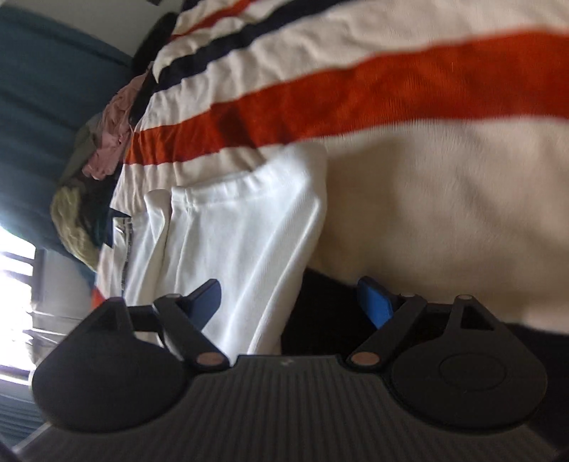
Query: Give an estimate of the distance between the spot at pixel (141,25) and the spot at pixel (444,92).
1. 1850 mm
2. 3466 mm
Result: 1. 1850 mm
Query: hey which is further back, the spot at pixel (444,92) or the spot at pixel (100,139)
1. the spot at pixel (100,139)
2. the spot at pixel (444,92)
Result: 1. the spot at pixel (100,139)
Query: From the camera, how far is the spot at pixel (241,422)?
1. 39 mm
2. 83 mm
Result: 1. 39 mm
